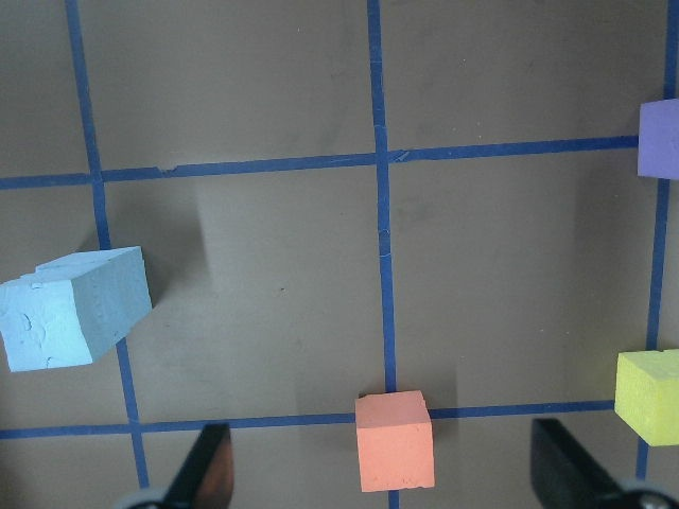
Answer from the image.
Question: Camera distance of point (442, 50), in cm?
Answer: roughly 39.4 cm

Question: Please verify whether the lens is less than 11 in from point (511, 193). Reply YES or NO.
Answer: NO

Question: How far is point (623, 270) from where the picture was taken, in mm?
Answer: roughly 428 mm

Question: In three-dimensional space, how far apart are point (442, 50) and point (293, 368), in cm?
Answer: roughly 30.2 cm

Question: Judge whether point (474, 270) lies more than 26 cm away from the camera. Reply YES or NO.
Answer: YES

